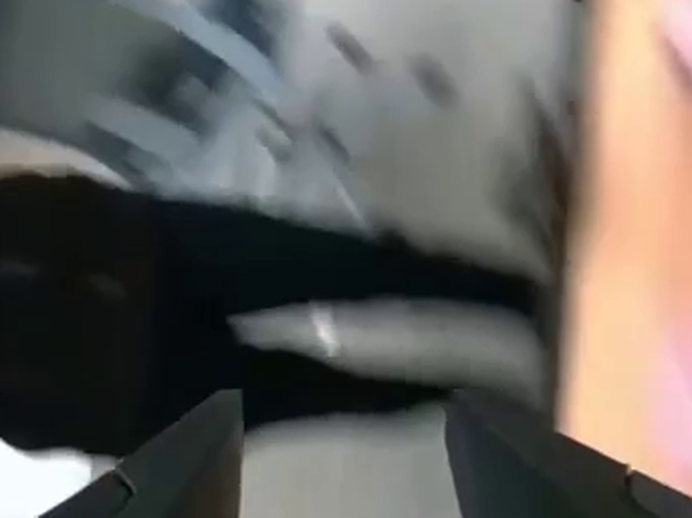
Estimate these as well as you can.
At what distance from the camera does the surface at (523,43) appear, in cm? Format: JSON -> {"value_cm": 159.4}
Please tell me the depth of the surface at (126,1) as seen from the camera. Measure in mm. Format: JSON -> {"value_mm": 1233}
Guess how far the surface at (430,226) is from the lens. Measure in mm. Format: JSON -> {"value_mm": 1649}
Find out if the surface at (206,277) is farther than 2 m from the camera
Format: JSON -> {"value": false}
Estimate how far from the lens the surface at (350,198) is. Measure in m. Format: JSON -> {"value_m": 1.864}
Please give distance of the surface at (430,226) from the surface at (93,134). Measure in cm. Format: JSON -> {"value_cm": 82.3}
